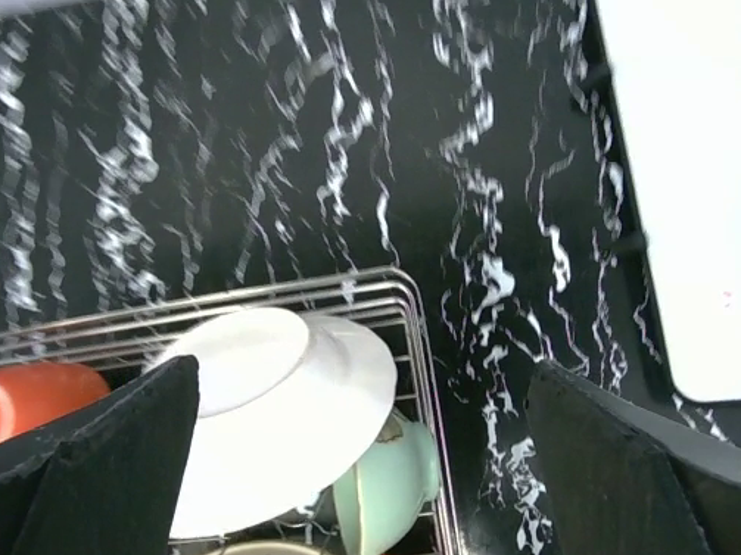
claw tip to the cup at (2,402) distance = 35.0 centimetres
lateral correction for the white plate at (296,395) = Left
forward distance from fingertips along the gripper's axis to the white plate at (296,395) = 9.4 centimetres
